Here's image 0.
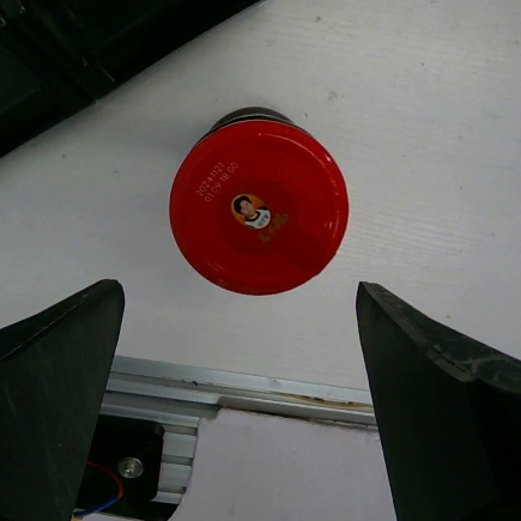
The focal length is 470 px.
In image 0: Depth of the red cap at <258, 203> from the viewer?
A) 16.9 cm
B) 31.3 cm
A
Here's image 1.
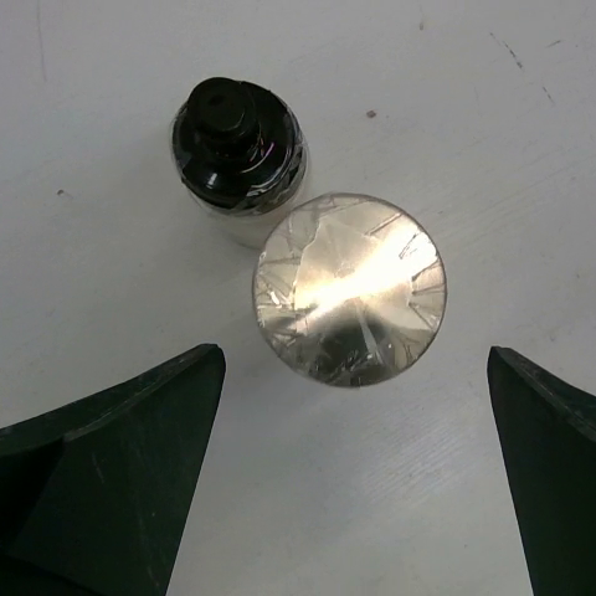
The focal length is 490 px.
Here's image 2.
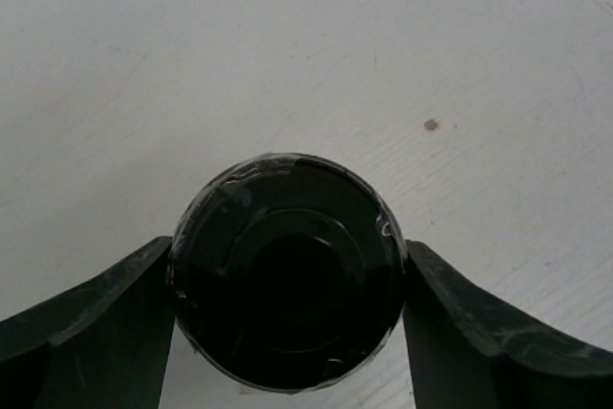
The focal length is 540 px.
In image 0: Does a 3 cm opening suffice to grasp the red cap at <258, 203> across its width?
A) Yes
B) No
B
